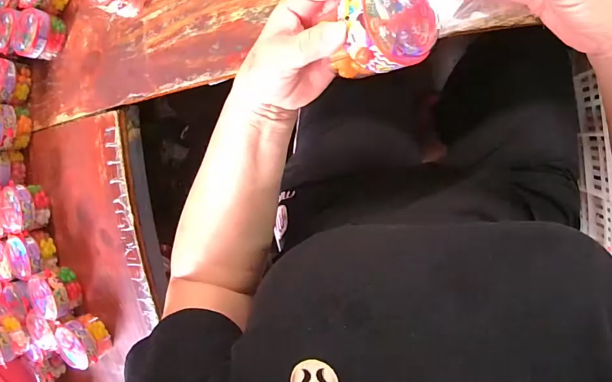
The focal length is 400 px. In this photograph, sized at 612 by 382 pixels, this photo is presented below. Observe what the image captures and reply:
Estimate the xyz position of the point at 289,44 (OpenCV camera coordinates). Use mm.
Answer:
(-13, -96, 253)

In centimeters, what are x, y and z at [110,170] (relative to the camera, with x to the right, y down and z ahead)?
(-25.8, -1.7, 47.7)

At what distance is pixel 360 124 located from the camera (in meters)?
0.555

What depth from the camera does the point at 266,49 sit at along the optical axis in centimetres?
27.1

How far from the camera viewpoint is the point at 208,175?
1.144ft

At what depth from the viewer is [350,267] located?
0.936 feet

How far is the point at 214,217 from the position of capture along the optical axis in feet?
1.129

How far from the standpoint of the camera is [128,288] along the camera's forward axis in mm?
497

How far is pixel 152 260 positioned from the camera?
0.511 metres

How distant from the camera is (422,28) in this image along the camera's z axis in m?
0.245

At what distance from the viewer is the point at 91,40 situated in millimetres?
470
